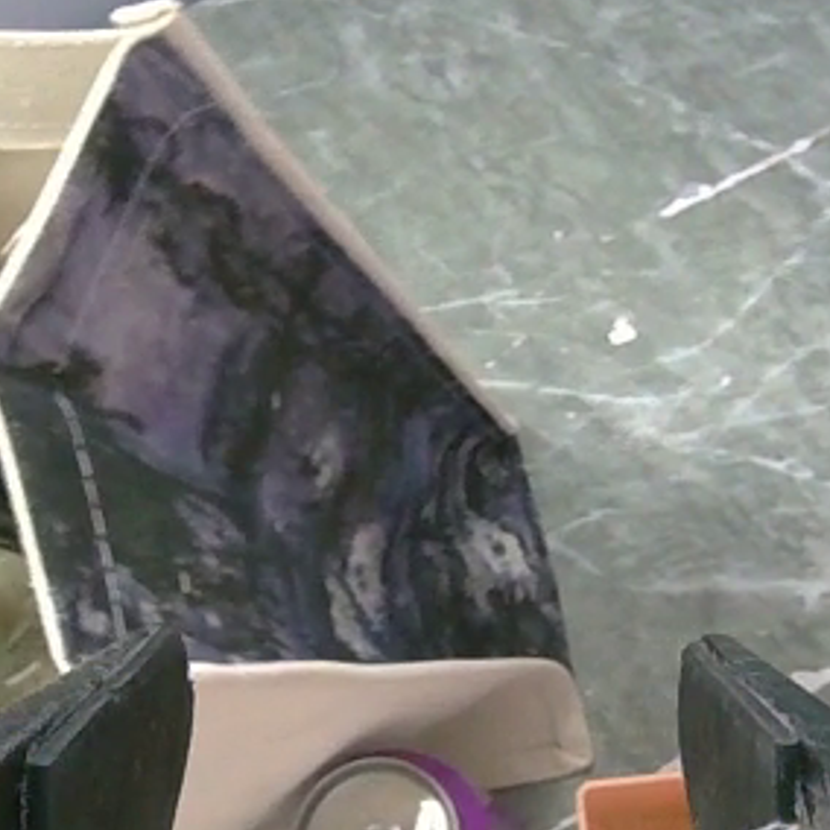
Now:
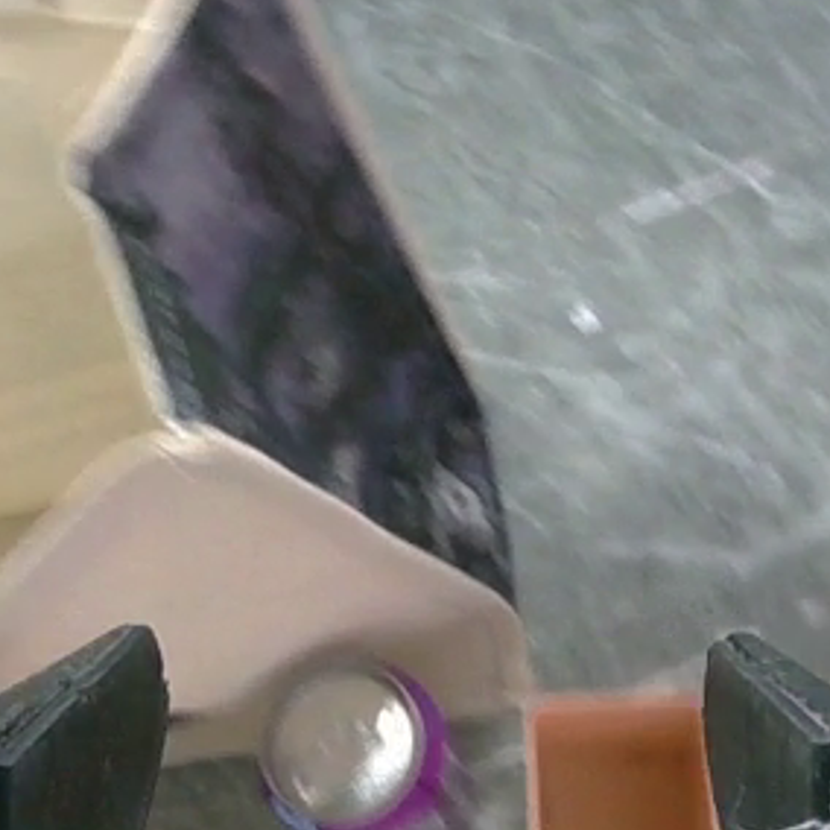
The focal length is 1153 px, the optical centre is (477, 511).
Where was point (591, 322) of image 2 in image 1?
[630, 337]
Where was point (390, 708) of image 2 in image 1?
[423, 806]
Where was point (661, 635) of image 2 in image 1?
hidden
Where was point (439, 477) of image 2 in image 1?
[474, 528]
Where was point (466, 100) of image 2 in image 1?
[478, 104]
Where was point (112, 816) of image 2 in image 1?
on the gripper
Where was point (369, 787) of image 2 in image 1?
out of view
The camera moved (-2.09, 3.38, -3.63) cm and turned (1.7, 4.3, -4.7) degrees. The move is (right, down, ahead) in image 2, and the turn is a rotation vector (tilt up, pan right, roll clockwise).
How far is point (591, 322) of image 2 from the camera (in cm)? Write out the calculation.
Same point in image 1: (630, 337)
Lens distortion: small
With the camera's turn undone = (630, 337) rotated by (-1.7, -4.3, 4.7) degrees = (554, 382)
Disparity in y = 382 - 322 = 60 px
Pixels from centre = 382 - 511 = -129 px
Depth = (focal length * move down - pixels from centre * move ahead) / disparity = (1153 * 3.38 - (-129) * (-3.63)) / 60 = (3897.14 - 468.27) / 60 = 3428.87 / 60 = 57.1 cm
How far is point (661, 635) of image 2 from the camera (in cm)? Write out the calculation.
Same point in image 1: hidden, so can't triangulate
Depth: about 50.0 cm
